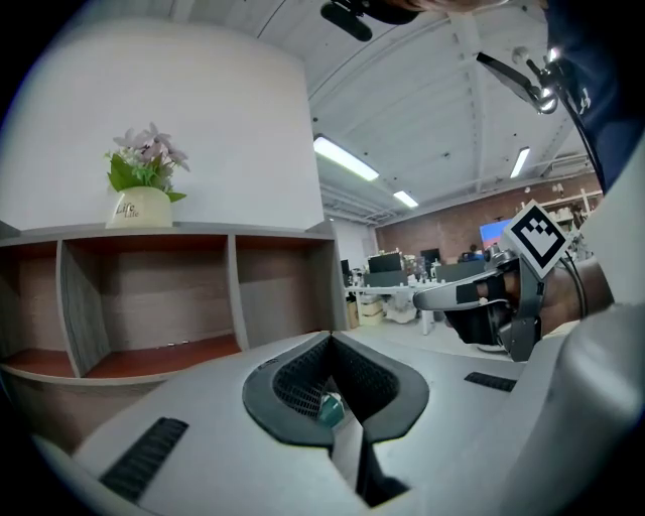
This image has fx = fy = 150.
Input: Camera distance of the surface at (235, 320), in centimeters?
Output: Somewhere near 22.9 cm.
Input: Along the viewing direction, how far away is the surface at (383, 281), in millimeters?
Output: 2538 mm, roughly.
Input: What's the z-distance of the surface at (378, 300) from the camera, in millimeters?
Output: Somewhere near 2998 mm.
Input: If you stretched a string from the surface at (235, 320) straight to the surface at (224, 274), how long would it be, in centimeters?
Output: It comes to 15.2 cm.
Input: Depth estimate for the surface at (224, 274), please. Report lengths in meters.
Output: Depth: 0.331 m.
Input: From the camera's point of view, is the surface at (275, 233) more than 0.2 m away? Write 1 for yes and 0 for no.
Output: 1
